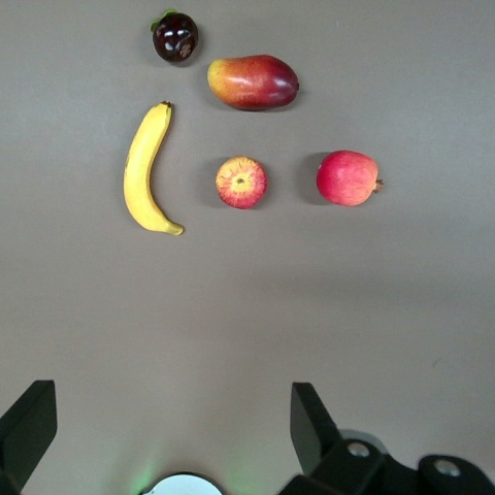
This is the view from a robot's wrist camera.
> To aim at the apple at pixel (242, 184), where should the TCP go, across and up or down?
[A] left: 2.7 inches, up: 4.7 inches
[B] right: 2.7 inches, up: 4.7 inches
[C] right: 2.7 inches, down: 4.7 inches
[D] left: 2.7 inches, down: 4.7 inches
B
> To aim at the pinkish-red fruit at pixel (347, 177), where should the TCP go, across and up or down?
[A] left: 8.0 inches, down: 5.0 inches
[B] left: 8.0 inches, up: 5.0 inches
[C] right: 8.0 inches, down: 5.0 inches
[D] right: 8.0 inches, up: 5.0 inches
D
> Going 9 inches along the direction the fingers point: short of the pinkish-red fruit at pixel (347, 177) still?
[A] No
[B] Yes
B
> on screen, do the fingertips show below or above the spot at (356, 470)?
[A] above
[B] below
A
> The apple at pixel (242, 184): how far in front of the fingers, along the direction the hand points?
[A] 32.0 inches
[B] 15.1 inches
B
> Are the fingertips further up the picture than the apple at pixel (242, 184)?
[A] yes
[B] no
B
